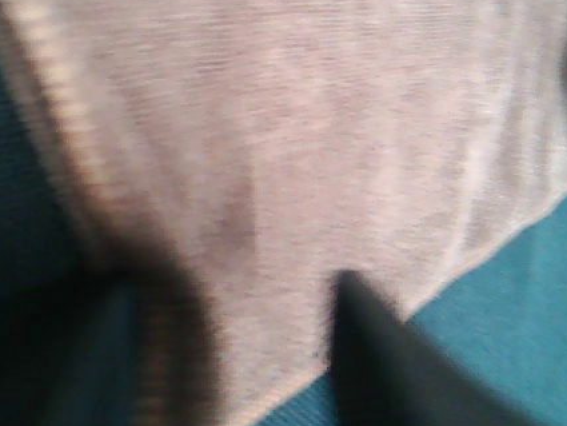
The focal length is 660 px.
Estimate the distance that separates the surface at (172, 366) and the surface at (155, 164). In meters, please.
0.041 m
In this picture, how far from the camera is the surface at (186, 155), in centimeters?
13.1 cm
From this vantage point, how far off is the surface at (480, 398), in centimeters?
8.3 cm
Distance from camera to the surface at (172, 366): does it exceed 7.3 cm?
Yes
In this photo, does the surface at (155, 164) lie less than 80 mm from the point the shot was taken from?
No
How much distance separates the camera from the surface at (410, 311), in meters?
0.208 m
